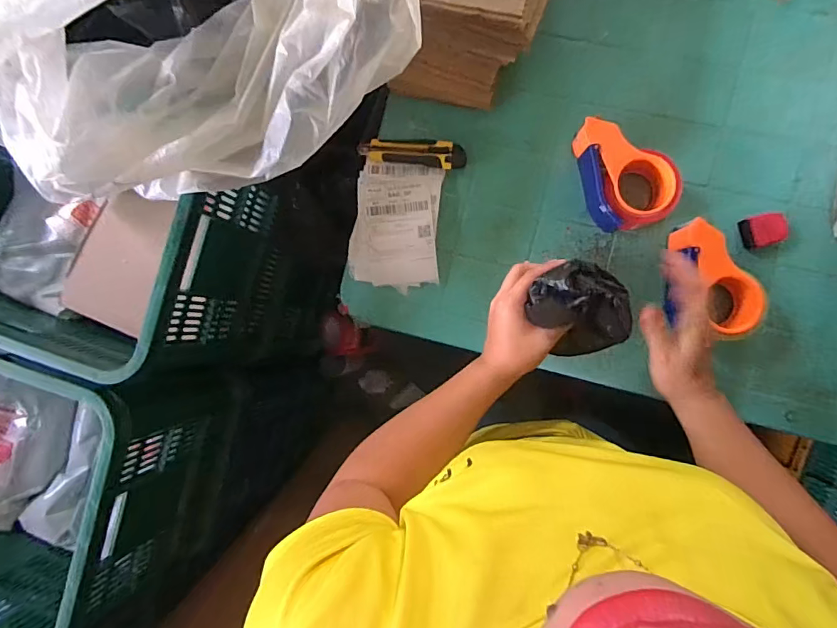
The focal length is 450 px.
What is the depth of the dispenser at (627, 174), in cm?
63.0
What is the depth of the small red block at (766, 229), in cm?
62.3
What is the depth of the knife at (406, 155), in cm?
67.0
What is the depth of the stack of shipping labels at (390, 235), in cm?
67.3
